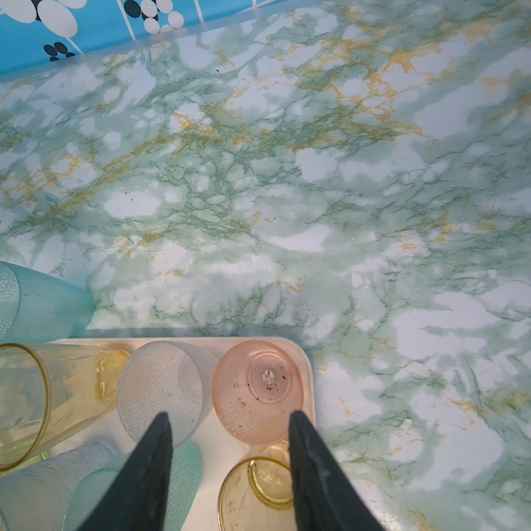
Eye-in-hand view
My camera shows the cream-white plastic tray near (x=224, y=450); should I move up or down in this frame to point straight at it?
Down, as the camera sees it.
what's the forward distance to the cream-white plastic tray from the fingertips along the gripper's axis
Around 12.8 cm to go.
